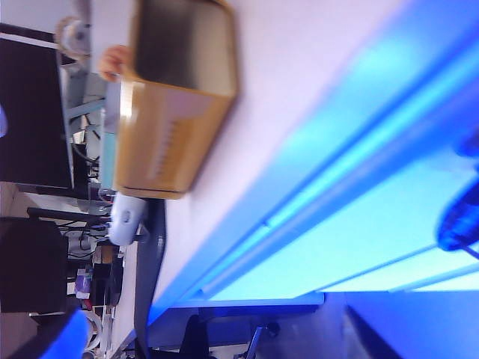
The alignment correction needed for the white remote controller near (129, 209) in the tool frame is 14.9 centimetres left and 19.0 centimetres down.
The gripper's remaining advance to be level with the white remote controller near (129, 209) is 29.8 centimetres.
